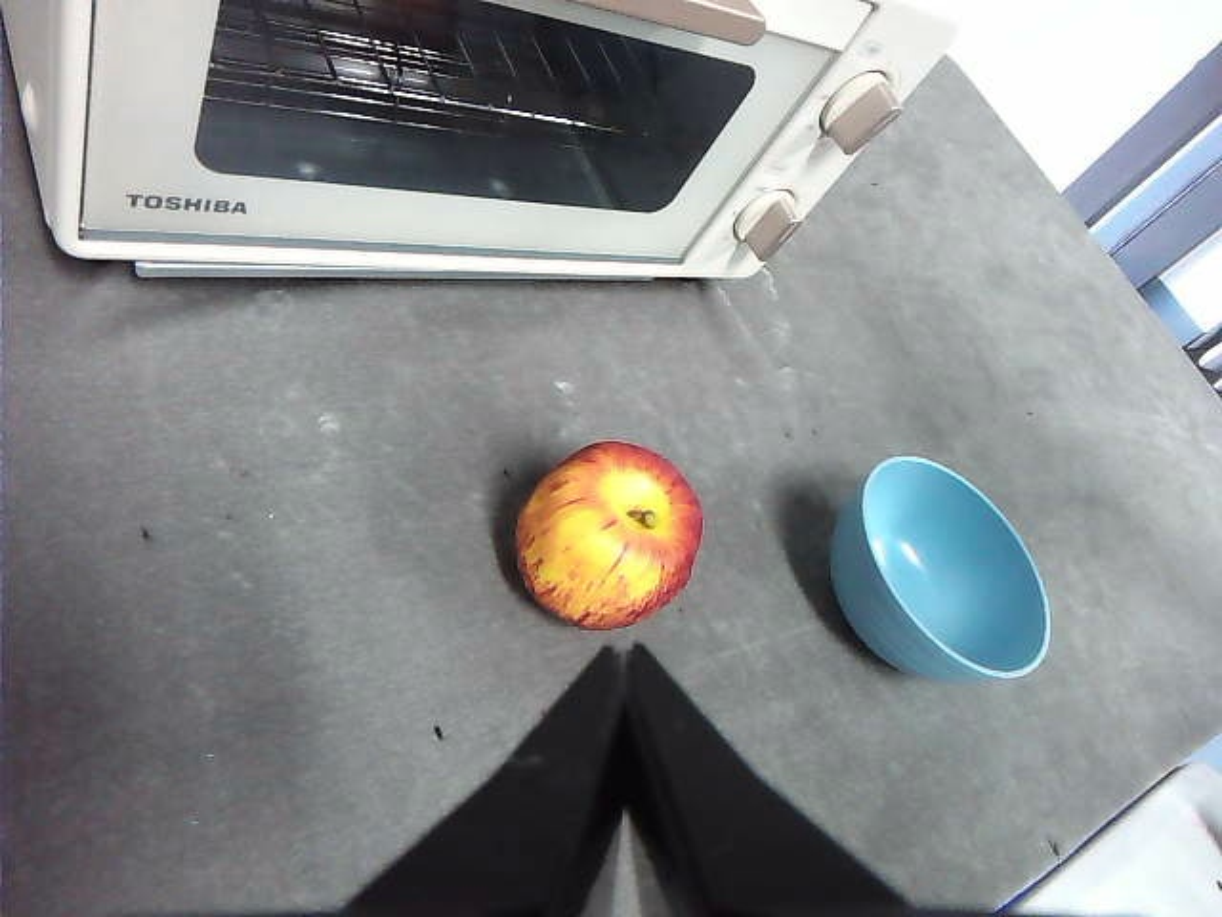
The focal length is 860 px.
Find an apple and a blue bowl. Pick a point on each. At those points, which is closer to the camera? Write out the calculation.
Apple: at (608, 537), depth: about 33.1 cm
Blue bowl: at (940, 566), depth: about 48.9 cm
Comparison: 33.1 < 48.9
Closer: apple
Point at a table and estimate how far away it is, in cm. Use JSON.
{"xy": [289, 612], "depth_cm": 31.6}
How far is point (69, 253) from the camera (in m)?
0.320
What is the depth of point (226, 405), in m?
0.348
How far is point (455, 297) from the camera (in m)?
0.444
